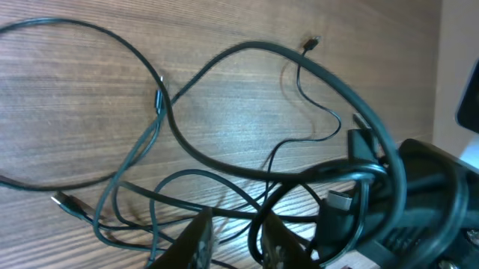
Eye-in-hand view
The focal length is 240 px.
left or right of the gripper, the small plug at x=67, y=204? left
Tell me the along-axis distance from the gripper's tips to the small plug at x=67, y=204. about 78 mm
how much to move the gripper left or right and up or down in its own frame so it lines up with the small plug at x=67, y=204 138 mm left / 63 mm down
